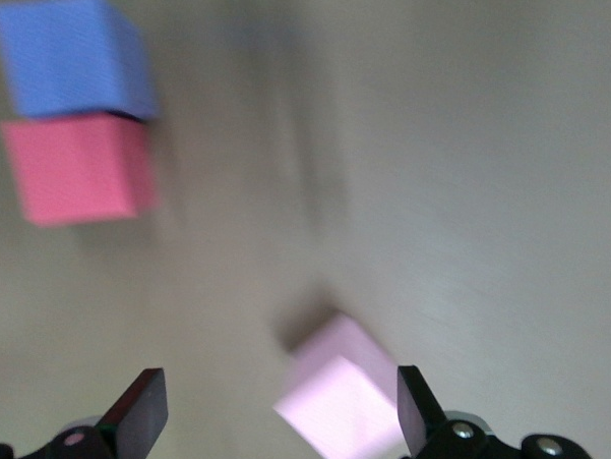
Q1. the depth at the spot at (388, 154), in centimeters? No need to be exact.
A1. 27

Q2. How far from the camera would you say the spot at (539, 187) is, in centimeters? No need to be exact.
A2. 27

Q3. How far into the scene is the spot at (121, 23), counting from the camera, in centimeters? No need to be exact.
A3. 24

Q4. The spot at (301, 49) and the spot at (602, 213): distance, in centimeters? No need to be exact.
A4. 24

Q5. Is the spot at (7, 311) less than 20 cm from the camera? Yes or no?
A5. No

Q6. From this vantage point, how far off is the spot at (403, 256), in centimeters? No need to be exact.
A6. 29

